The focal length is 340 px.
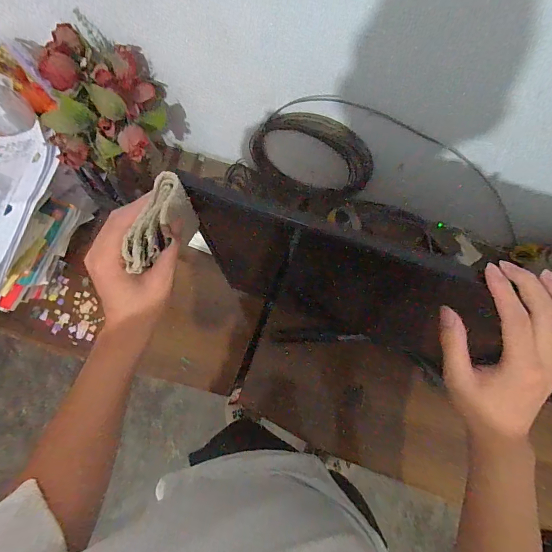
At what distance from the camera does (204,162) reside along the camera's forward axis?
2.940 feet

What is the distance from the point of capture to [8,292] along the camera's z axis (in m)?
0.697

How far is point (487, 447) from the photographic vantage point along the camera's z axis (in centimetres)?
30.0

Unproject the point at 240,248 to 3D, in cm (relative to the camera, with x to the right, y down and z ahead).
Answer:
(-8.4, -6.7, 80.8)

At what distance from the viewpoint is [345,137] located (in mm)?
662

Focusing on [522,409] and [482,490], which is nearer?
[522,409]

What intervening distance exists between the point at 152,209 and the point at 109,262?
0.064 meters

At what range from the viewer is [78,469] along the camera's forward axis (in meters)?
0.337

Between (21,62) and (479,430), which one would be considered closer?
(479,430)

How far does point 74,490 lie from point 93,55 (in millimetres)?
656

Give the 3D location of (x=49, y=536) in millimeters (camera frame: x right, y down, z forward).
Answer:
(-190, 218, 295)

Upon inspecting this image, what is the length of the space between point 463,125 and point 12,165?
865 mm

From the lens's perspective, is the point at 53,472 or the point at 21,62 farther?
the point at 21,62

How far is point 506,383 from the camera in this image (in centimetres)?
27.8

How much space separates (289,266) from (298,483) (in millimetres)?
475

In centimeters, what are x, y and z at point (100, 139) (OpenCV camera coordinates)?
(-32.8, -25.6, 63.4)

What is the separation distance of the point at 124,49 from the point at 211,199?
306 mm

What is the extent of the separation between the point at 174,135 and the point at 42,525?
0.795 meters

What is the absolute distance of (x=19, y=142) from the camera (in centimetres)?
72.7

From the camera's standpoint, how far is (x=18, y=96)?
0.709 metres

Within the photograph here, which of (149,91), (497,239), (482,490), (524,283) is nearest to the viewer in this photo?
(524,283)

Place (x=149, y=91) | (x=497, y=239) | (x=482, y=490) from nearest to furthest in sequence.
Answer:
(x=482, y=490)
(x=149, y=91)
(x=497, y=239)

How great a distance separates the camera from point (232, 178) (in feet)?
2.837
